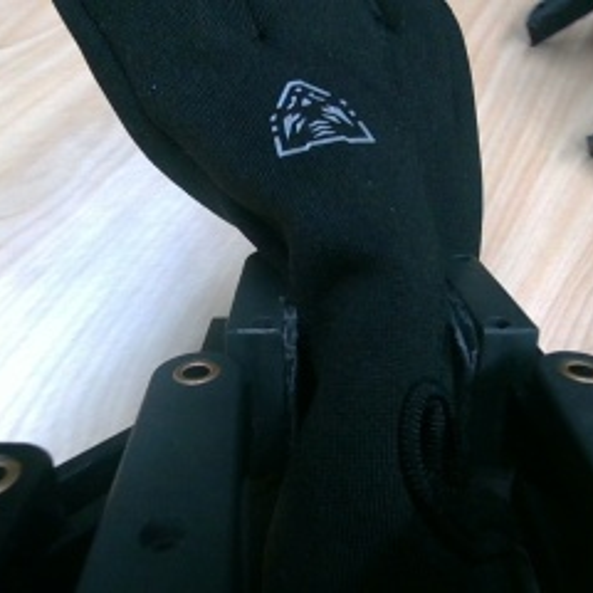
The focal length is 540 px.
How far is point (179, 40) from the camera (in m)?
0.094
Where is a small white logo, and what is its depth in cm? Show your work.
Position in the image: (319, 119)
Opposite edges: (269, 122), (349, 108)
Apparent size = √((349 − 269)² + (122 − 108)²) = 81 px
Actual size ≈ 1.5 cm
Depth = focal length × actual size / apparent size = 540 × 1.5 / 81 = 10.0 cm
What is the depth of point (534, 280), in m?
0.247
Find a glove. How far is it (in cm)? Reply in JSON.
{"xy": [339, 186], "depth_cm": 9.1}
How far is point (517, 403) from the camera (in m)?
0.081
